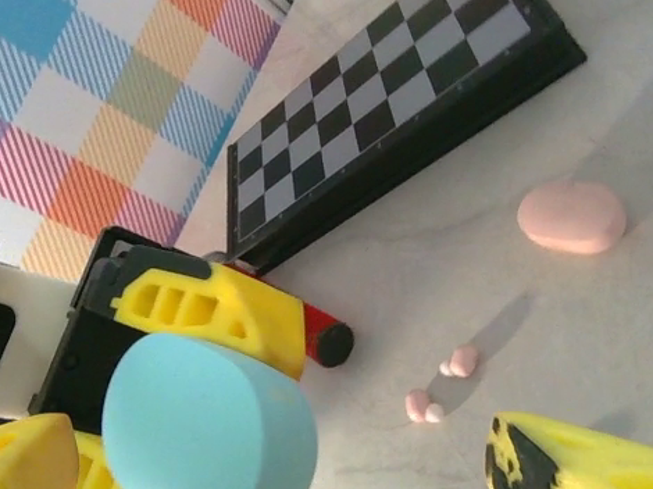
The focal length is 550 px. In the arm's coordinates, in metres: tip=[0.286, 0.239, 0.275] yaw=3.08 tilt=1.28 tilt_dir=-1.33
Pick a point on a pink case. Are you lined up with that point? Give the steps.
Pink case: pixel (571, 217)
Spot straight below the gripper: below the image
Offset right in the image: about 0.019 m
Offset up in the image: about 0.183 m
Image right, in the arm's axes = (cos(yaw), sin(yaw)) = (cos(3.08), sin(3.08)) = (-0.998, 0.062)
Image up, in the arm's axes = (-sin(yaw), cos(yaw)) = (-0.062, -0.998)
Move = offset right * image right + offset up * image up = 0.019 * (-0.998, 0.062) + 0.183 * (-0.062, -0.998) = (-0.030, -0.181) m
Target = tip + move = (0.286, 0.239) + (-0.030, -0.181) = (0.256, 0.058) m
Length of the move = sqrt((-0.030)^2 + (-0.181)^2) = 0.183 m
Lined up (within 0.02 m)? 0.183 >= 0.02, so no
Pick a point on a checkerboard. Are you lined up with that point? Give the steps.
Checkerboard: pixel (389, 122)
Spot straight below the gripper: below the image
Offset right in the image: about -0.075 m
Offset up in the image: about 0.338 m
Image right, in the arm's axes = (cos(yaw), sin(yaw)) = (cos(3.08), sin(3.08)) = (-0.998, 0.062)
Image up, in the arm's axes = (-sin(yaw), cos(yaw)) = (-0.062, -0.998)
Move = offset right * image right + offset up * image up = -0.075 * (-0.998, 0.062) + 0.338 * (-0.062, -0.998) = (0.054, -0.342) m
Target = tip + move = (0.286, 0.239) + (0.054, -0.342) = (0.340, -0.103) m
Length of the move = sqrt(0.054^2 + (-0.342)^2) = 0.346 m
Lined up (within 0.02 m)? 0.346 >= 0.02, so no
